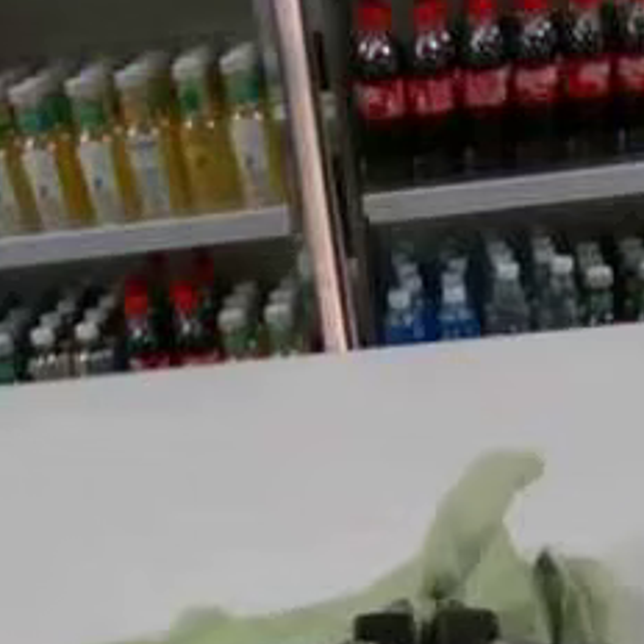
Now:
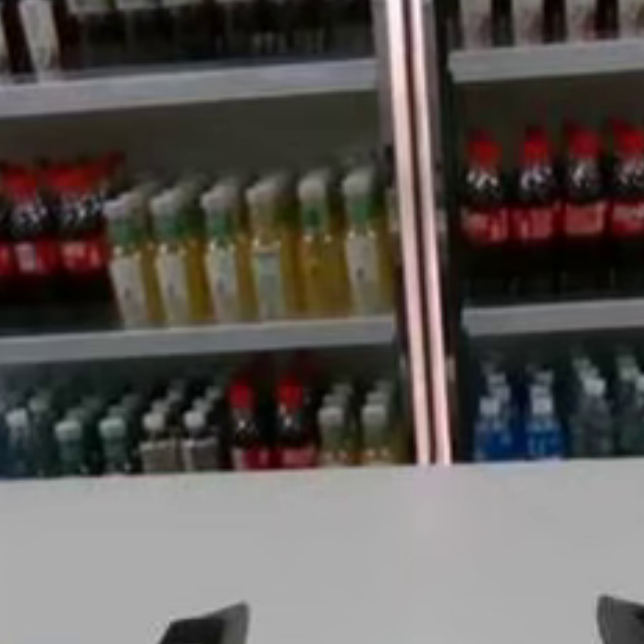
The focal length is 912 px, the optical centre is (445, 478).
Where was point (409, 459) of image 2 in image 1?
[315, 351]
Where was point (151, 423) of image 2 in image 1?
[40, 338]
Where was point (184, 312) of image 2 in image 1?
[60, 213]
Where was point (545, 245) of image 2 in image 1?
[446, 119]
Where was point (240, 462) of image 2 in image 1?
[136, 368]
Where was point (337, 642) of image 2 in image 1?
[153, 566]
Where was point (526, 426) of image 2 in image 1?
[438, 317]
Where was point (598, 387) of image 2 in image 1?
[512, 271]
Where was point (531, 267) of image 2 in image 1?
[433, 145]
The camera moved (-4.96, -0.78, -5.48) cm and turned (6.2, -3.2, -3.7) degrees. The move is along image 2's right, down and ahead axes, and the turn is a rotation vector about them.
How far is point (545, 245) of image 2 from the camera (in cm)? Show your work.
In image 1: (446, 119)
Lens distortion: small
With the camera's turn undone = (446, 119) rotated by (-6.2, 3.2, 3.7) degrees = (515, 230)
Disparity in x = 515 - 545 = -30 px
Pixels from centre = 515 - 445 = 70 px
Depth = (focal length * move right - pixels from centre * move ahead) / disparity = (912 * (-4.96) - 70 * (-5.48)) / (-30) = (-4523.52 - (-383.6)) / (-30) = -4139.92 / (-30) = 138.0 cm
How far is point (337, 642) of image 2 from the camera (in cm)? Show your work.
In image 1: (153, 566)
Lens distortion: small
With the camera's turn undone = (153, 566) rotated by (-6.2, 3.2, 3.7) degrees = (196, 647)
Disparity in x = 196 - 337 = -141 px
Pixels from centre = 196 - 445 = -249 px
Depth = (focal length * move right - pixels from centre * move ahead) / disparity = (912 * (-4.96) - (-249) * (-5.48)) / (-141) = (-4523.52 - 1364.52) / (-141) = -5888.04 / (-141) = 41.8 cm
